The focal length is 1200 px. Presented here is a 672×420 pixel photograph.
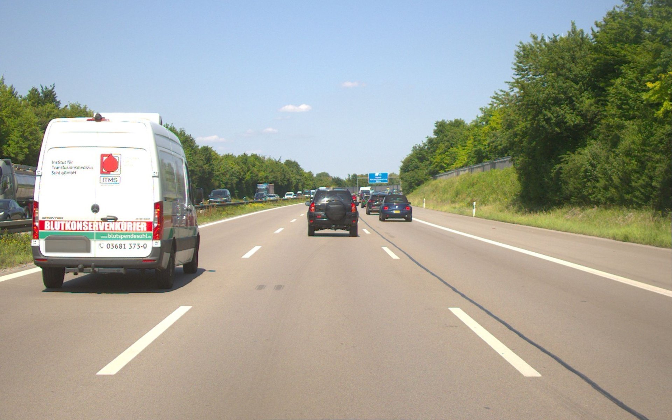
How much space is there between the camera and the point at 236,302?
16446mm

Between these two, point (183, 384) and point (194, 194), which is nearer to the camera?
point (183, 384)

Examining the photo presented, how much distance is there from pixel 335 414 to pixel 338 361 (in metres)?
2.51

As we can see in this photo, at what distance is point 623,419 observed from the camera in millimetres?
8121

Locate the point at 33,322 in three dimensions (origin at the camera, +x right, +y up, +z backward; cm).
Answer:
(-344, -132, -1373)

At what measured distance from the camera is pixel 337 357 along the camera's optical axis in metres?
11.1

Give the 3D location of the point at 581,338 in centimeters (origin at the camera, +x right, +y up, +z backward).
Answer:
(262, -140, -1271)

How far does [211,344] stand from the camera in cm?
1194

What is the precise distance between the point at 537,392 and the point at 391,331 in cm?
394

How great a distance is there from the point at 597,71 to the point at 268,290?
160 feet

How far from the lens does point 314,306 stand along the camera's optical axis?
15.9m

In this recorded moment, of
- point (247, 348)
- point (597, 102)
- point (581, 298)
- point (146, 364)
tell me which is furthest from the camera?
point (597, 102)

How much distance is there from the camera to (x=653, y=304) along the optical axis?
16773 mm

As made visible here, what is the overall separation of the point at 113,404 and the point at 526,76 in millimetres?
60129

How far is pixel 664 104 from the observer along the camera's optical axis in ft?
180

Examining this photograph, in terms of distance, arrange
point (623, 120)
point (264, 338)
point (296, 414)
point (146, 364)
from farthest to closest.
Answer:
point (623, 120), point (264, 338), point (146, 364), point (296, 414)

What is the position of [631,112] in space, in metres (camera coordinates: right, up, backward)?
(13.99, 4.35, -56.40)

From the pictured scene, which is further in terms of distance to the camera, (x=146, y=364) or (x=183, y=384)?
(x=146, y=364)

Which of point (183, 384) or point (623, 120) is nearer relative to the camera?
point (183, 384)

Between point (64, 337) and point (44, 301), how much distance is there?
13.5ft

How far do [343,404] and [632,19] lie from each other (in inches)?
2134

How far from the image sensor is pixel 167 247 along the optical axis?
689 inches

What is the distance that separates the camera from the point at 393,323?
45.6 ft
